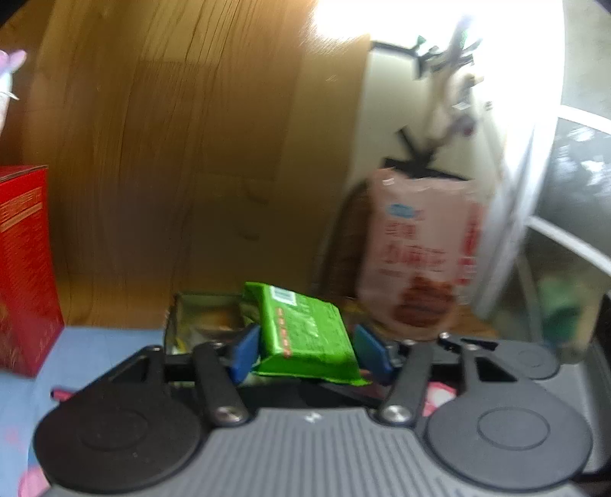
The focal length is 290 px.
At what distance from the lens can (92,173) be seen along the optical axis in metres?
0.232

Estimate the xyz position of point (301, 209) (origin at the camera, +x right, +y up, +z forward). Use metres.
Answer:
(-0.014, 0.066, 0.352)

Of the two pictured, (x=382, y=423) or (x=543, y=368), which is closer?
(x=382, y=423)

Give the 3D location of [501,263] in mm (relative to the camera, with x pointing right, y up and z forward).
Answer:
(443, -4, 562)

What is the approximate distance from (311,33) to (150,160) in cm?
23.4

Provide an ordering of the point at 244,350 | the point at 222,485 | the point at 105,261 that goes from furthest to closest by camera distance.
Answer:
the point at 105,261, the point at 244,350, the point at 222,485

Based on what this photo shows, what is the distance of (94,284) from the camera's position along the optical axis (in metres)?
0.284

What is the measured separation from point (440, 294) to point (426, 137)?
24.5 cm

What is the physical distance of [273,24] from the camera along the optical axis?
0.766ft

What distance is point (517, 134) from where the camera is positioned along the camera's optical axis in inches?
18.39

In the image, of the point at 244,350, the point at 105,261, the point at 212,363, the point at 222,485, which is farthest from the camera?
the point at 105,261

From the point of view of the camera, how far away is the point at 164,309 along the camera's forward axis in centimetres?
33.0

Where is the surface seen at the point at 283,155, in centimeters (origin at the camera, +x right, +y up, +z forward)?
(-3.2, 12.2, 30.6)

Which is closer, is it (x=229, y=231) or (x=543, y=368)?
(x=543, y=368)

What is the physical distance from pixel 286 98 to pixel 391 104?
0.167 meters

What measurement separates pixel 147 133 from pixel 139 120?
0.018m

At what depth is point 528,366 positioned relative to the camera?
12.6 cm

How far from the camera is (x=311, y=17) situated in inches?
9.58

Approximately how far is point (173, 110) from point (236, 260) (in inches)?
7.91

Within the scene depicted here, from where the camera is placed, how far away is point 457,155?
17.34 inches

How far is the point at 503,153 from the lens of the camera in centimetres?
49.8

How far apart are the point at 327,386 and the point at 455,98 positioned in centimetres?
41.5
